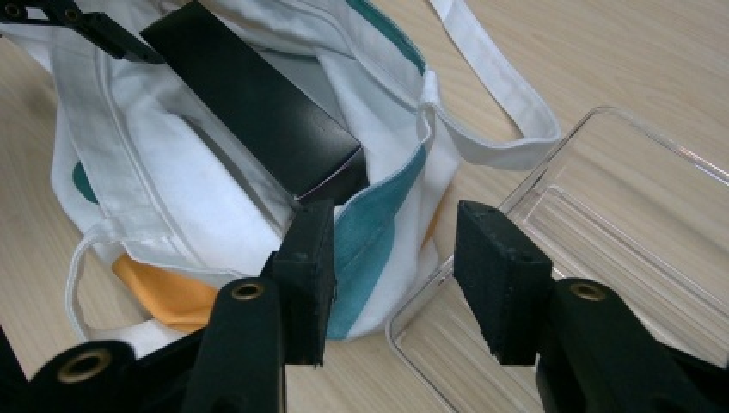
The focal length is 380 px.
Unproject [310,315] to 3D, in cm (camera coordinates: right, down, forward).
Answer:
(-1.1, 2.2, 7.5)

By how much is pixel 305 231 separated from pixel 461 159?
197 mm

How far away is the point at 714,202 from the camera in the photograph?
0.771ft

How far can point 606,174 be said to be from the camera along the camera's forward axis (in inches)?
9.78

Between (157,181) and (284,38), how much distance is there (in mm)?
142

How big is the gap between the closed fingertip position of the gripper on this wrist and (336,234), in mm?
46

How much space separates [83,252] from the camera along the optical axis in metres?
0.193

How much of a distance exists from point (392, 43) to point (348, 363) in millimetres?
180

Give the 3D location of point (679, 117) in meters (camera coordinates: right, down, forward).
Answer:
(0.224, -0.063, 0.263)

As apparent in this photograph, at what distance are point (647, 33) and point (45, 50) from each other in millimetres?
476

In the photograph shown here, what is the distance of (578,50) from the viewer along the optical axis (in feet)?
0.973

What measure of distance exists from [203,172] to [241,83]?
0.064 meters

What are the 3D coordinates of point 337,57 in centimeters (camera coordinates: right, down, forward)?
(-1.9, -10.6, 26.6)

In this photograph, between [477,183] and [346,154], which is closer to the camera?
[346,154]

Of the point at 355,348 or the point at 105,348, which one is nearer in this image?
the point at 105,348

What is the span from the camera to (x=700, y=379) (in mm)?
61

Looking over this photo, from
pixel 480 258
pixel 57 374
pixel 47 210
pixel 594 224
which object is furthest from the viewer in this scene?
pixel 47 210

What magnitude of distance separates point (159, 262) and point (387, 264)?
0.116m

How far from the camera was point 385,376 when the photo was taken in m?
0.208

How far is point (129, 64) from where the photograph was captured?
1.001 ft

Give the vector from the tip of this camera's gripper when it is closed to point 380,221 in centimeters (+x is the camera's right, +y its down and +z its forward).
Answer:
(-0.1, 0.0, 5.8)

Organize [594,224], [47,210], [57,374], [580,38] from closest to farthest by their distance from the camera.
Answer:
[57,374], [594,224], [47,210], [580,38]

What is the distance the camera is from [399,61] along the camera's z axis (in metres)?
0.204

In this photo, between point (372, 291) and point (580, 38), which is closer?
point (372, 291)

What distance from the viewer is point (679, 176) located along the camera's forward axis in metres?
0.244

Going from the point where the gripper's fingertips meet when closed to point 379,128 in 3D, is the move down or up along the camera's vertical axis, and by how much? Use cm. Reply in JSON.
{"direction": "up", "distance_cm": 5.5}

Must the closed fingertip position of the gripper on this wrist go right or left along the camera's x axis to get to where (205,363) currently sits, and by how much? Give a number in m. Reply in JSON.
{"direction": "left", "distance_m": 0.032}
